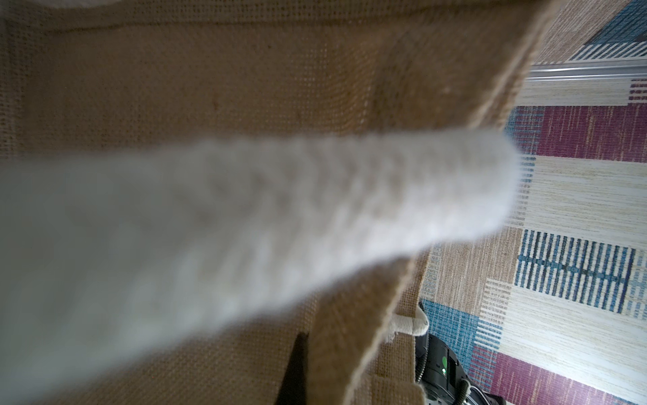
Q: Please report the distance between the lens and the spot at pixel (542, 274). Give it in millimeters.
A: 638
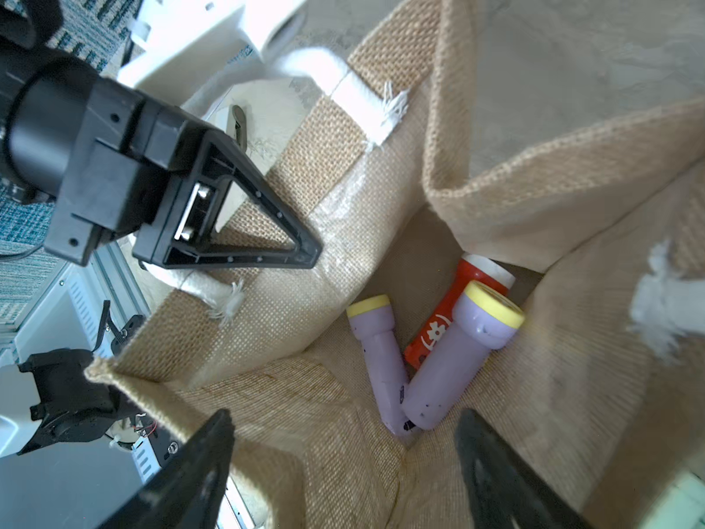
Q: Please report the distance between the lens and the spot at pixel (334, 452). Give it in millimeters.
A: 178
